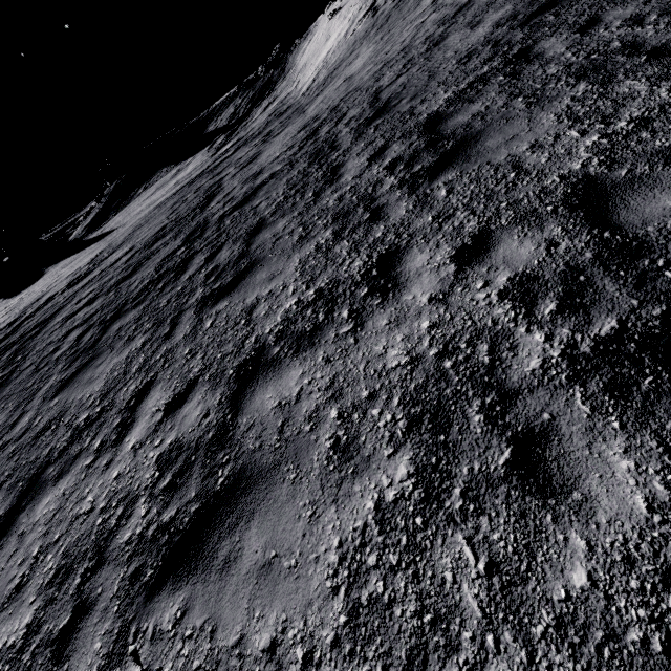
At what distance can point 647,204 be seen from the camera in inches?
116

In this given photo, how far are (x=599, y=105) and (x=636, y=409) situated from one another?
4.33 meters

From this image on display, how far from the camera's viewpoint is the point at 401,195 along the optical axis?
523 centimetres

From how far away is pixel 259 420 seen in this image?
11.6ft

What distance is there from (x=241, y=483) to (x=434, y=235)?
11.5ft

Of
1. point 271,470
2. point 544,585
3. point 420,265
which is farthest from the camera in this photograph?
point 420,265

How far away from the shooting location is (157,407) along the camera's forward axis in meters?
4.65

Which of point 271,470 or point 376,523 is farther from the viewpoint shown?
point 271,470

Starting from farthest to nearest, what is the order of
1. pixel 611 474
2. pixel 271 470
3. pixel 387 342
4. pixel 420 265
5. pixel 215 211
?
pixel 215 211
pixel 420 265
pixel 387 342
pixel 271 470
pixel 611 474

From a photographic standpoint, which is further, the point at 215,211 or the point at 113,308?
the point at 215,211

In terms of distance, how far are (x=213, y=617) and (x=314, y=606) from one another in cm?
85

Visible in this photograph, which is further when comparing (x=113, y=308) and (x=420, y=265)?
(x=113, y=308)

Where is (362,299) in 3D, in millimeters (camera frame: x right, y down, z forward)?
(321, -434, 4027)

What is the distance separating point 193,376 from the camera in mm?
4723

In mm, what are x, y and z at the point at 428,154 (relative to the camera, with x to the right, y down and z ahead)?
(1568, -3055, 5668)

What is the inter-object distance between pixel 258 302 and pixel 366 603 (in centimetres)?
407

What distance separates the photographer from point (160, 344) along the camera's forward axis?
592cm

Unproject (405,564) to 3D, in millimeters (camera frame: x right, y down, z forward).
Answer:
(435, 1430, 2094)

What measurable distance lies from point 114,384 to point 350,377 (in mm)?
4715

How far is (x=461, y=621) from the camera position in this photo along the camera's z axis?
1805mm

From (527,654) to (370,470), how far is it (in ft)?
4.20

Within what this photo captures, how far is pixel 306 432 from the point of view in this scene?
124 inches

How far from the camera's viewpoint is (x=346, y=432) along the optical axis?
2926 millimetres
